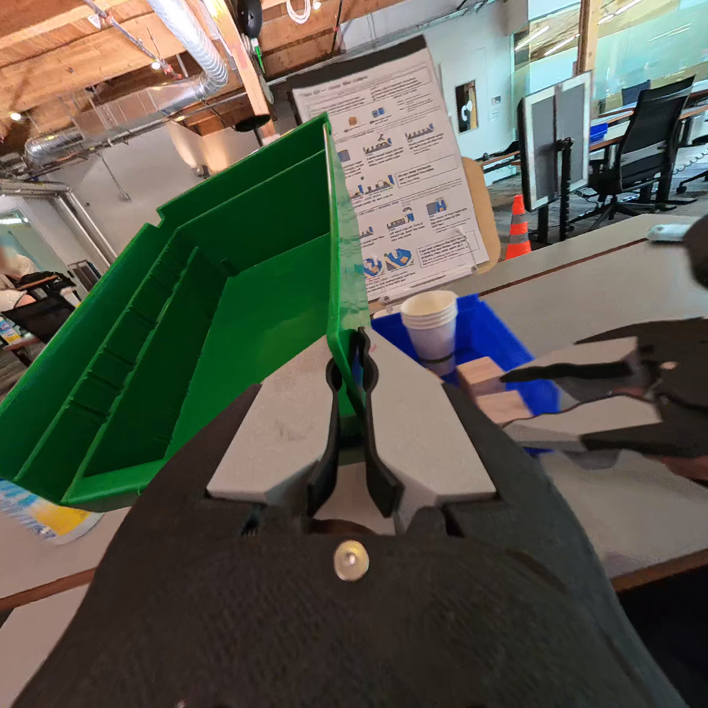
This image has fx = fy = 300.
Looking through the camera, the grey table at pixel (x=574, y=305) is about sixty centimetres away.
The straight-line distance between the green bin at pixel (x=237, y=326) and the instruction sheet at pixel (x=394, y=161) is fifty-one centimetres.
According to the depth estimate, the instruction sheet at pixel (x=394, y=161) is sixty centimetres from the camera.
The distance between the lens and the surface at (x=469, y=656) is four centimetres.
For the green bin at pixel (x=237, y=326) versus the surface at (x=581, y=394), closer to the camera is the surface at (x=581, y=394).
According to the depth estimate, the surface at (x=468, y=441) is eight centimetres from the camera.
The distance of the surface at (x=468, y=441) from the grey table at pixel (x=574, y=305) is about sixty-eight centimetres.
